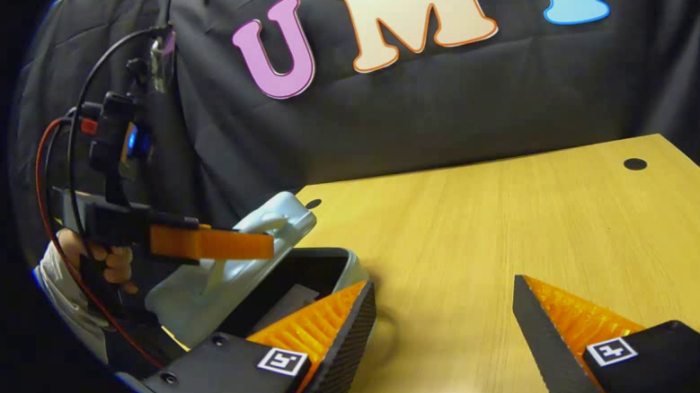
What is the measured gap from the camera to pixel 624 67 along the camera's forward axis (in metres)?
0.394

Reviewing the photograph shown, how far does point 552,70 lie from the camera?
0.494m

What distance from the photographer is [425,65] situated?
24.44 inches

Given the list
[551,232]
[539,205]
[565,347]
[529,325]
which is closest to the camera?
[565,347]

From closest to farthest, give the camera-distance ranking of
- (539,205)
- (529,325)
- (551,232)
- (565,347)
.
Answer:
1. (565,347)
2. (529,325)
3. (551,232)
4. (539,205)

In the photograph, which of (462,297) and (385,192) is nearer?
(462,297)

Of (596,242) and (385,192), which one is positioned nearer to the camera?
(596,242)

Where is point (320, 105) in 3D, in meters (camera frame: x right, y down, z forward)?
(-0.095, -0.285, 0.777)

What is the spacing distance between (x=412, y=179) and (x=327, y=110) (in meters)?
0.327

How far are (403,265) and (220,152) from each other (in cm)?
86.9

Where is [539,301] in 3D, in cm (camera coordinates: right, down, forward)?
(8.2, 6.0, 10.4)

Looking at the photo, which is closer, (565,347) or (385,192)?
(565,347)

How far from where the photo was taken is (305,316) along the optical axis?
12.5 cm

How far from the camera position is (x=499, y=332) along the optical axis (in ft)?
0.986

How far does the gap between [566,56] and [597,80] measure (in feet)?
0.369

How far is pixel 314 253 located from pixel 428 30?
0.618 meters

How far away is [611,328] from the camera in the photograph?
6.5 centimetres

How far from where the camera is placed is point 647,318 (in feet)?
0.580

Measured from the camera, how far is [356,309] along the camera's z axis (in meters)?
0.132

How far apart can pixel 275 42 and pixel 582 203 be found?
91.1 cm

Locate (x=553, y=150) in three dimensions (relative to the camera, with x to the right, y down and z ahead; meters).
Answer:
(0.527, -0.130, 0.606)

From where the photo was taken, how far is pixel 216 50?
0.809 meters

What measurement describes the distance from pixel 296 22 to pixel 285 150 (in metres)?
0.454
